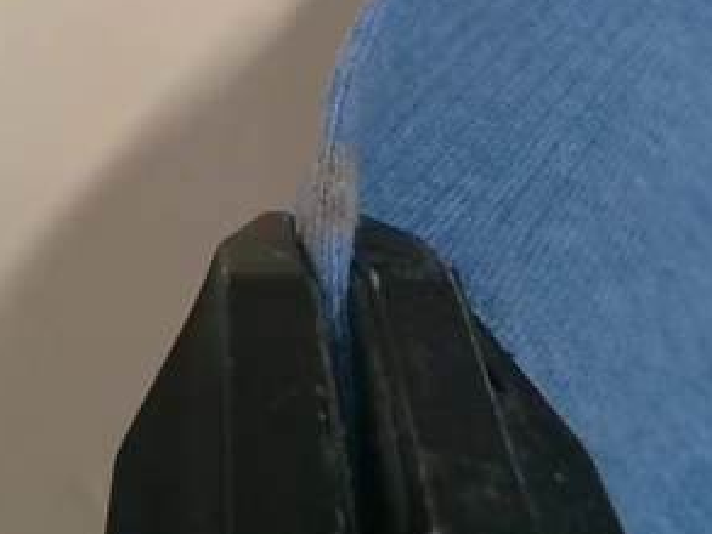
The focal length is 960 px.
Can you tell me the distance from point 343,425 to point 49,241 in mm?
110

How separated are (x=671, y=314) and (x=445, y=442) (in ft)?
0.179

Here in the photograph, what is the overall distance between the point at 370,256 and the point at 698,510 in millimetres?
59

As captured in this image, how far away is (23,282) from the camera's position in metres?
0.162

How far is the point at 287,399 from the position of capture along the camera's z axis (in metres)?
0.066

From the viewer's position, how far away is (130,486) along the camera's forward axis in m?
0.064

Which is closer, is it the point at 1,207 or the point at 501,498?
the point at 501,498

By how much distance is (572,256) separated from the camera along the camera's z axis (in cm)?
11.1

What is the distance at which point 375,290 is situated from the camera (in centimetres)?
7.7

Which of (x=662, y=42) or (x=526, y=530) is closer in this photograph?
(x=526, y=530)

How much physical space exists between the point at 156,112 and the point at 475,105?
0.096m

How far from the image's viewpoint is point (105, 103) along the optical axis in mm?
185

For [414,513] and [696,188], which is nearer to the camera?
[414,513]

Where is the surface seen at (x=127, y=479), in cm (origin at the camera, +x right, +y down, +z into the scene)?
(-1.5, 1.4, 6.5)

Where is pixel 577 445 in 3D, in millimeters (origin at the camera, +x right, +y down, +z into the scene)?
(15, 12, 70)

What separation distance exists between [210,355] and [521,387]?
23 millimetres

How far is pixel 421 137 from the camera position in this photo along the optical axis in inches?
4.26

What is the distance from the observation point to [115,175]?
180mm

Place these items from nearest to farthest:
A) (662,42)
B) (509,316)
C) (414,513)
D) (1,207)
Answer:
(414,513) → (509,316) → (662,42) → (1,207)

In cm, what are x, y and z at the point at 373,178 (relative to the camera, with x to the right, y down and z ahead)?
(0.2, -1.0, 10.3)

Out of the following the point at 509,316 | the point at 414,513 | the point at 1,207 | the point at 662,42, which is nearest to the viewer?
the point at 414,513

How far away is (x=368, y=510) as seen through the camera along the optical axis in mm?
67
